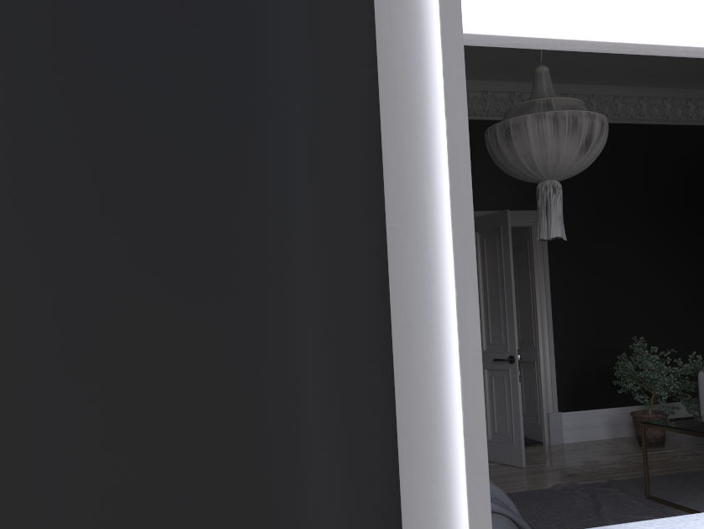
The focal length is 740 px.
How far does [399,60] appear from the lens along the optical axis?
3.60ft

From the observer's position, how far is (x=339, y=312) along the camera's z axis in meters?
1.15

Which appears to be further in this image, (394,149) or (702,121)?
(702,121)

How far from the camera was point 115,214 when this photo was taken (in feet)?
3.56

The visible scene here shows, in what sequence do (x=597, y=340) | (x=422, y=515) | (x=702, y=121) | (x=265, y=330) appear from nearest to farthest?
(x=422, y=515) < (x=265, y=330) < (x=597, y=340) < (x=702, y=121)

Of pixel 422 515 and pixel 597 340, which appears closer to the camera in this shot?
pixel 422 515

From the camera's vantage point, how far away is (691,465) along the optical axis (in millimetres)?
6410

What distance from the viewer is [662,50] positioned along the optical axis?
54.2 inches

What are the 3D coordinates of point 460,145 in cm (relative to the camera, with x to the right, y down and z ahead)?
(13, -14, 88)

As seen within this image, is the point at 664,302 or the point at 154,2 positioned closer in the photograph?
the point at 154,2

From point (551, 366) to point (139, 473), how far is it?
737 cm

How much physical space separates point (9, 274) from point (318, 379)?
1.51 feet

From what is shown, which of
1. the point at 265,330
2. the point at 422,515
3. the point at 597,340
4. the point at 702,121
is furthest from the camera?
the point at 702,121

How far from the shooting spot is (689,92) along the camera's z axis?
863 cm

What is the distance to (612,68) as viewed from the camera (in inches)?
306

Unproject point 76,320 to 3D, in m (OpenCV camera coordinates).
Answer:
(-0.39, 0.08, 1.06)

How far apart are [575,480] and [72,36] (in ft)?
19.2

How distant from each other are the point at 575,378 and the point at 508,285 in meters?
1.86

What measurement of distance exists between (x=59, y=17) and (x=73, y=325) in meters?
0.44

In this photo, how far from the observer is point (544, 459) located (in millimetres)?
7074

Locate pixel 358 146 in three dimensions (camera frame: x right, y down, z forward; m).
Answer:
(0.01, -0.19, 1.18)

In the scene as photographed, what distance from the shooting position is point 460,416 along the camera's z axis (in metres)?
0.90

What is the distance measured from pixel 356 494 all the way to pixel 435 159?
0.52 meters
